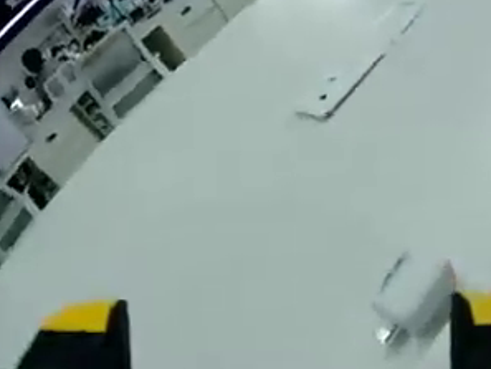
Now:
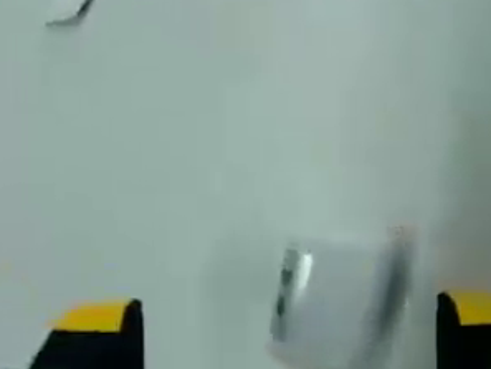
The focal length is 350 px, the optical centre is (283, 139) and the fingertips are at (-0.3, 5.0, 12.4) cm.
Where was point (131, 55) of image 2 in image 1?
[355, 153]
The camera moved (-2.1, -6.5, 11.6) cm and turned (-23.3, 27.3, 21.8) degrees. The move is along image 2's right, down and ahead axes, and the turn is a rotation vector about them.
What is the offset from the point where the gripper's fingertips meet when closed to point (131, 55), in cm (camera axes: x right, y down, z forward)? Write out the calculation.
In image 1: (355, 153)
Lens distortion: too large to triangulate
Depth by eye: about 19.2 cm
Right of the camera: about -9.1 cm
Down from the camera: about -5.0 cm
Offset = (right, down, depth) - fingertips = (-9.1, -5.0, 19.2) - (-0.3, 5.0, 12.4) = (-8.8, -10.0, 6.8) cm
Would the fingertips close on that exact spot? no
